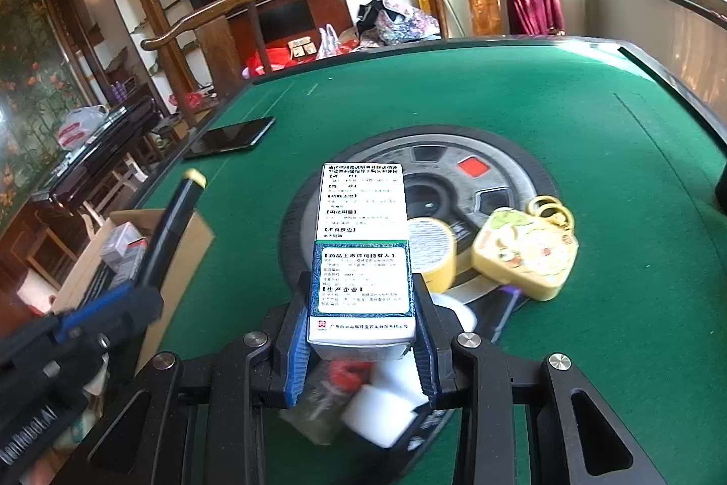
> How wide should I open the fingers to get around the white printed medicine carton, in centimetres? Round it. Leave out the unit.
3
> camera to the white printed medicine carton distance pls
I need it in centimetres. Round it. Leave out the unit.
10
